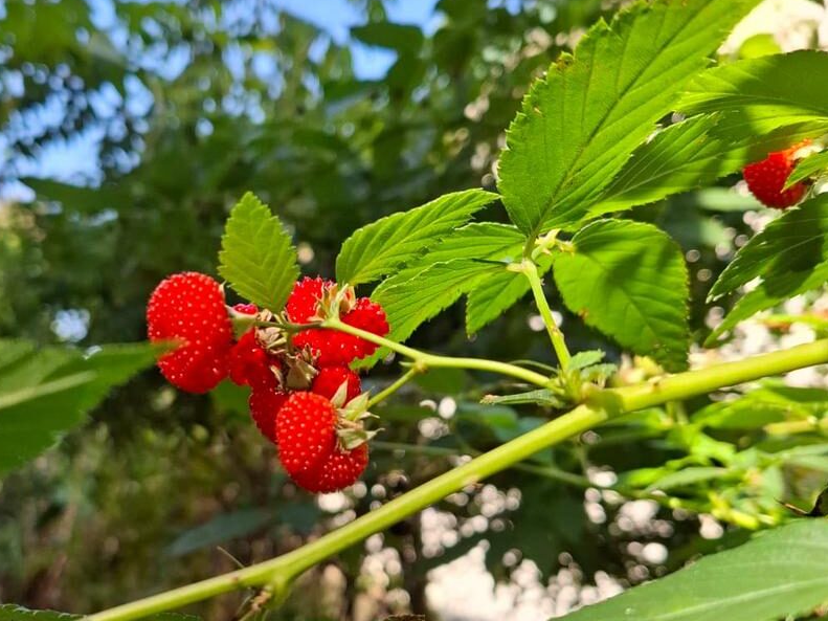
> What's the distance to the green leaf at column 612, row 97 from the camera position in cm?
17.5
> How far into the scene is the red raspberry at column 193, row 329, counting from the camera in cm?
17.9
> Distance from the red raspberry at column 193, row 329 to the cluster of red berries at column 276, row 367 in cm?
1.8
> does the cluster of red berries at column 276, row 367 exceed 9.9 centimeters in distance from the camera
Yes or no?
yes
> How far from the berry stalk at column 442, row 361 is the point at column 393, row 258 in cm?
2.1
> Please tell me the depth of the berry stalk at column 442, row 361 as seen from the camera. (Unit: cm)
17.4
